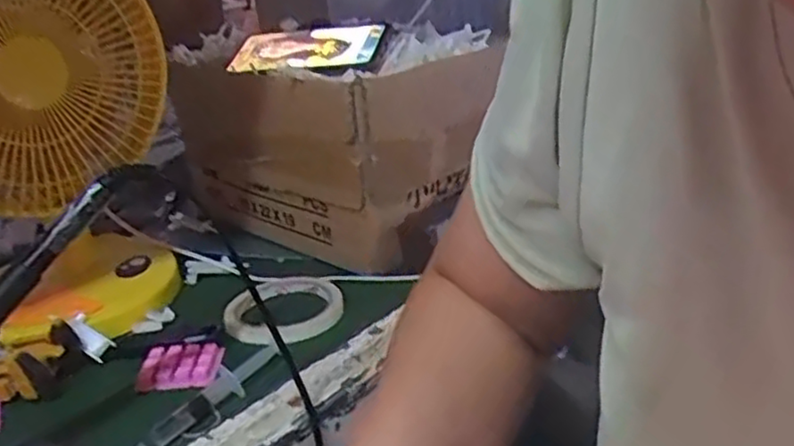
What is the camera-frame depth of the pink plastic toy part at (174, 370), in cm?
54.5
